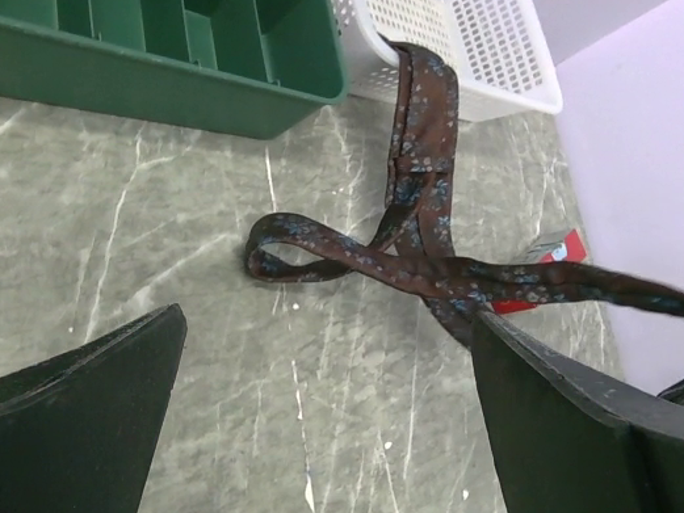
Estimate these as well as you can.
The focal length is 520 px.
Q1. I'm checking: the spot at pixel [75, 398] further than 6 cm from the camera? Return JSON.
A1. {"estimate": true}

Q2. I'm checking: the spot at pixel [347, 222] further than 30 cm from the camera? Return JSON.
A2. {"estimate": true}

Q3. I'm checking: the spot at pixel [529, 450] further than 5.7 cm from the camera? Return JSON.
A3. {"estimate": true}

